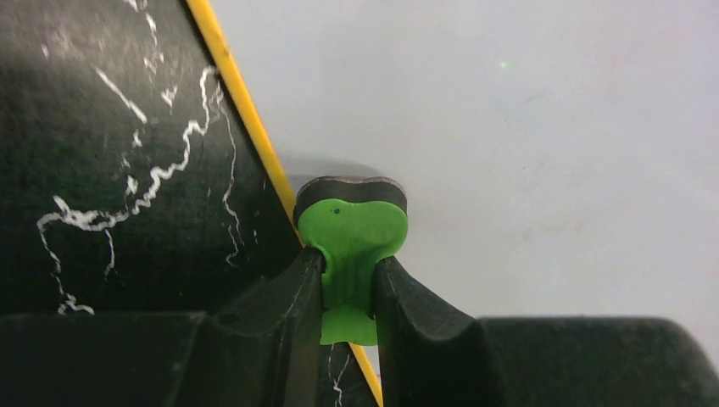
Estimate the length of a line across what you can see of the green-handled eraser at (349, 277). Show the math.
Actual span: about 6.2 cm
Edges: (348, 341), (351, 179)
Span in pixels = sqrt((351 - 348)^2 + (341 - 179)^2) = 162 px
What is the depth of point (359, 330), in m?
0.137
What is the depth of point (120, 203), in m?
0.108
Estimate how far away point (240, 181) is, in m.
0.132
